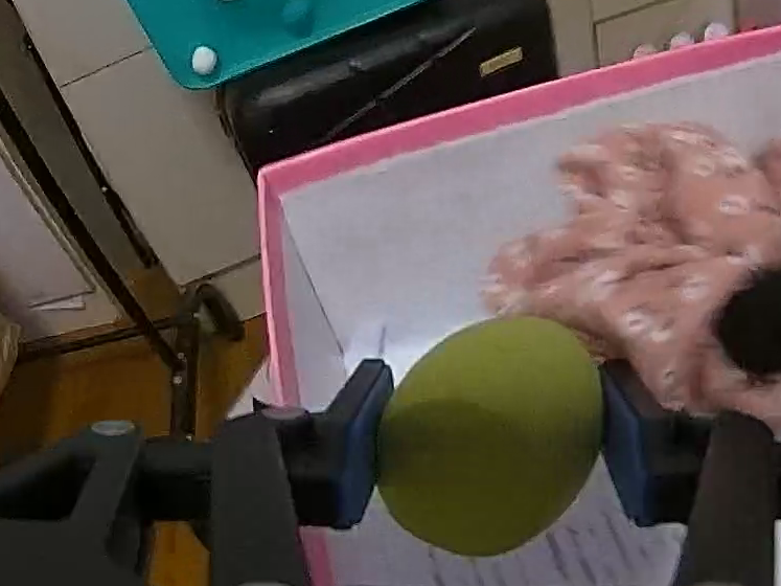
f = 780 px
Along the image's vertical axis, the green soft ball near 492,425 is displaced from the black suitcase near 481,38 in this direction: down.
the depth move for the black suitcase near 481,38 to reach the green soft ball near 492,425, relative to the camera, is closer
